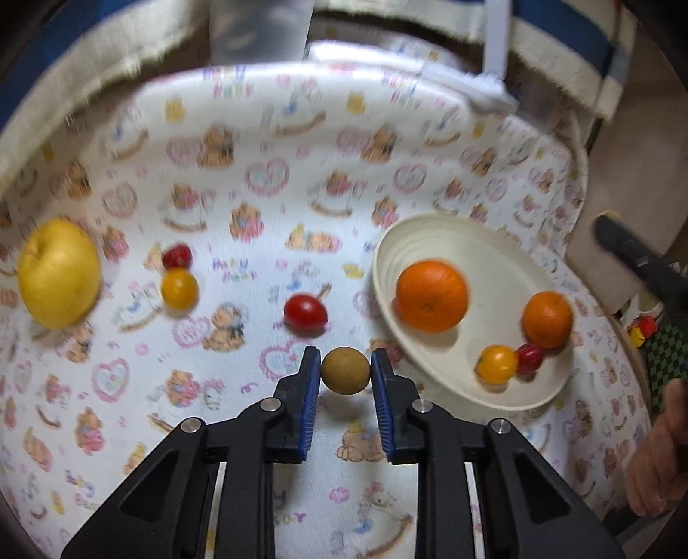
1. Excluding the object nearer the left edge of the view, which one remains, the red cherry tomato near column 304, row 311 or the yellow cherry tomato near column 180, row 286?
the red cherry tomato
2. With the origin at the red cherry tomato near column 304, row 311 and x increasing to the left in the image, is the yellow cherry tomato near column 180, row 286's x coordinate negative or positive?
positive
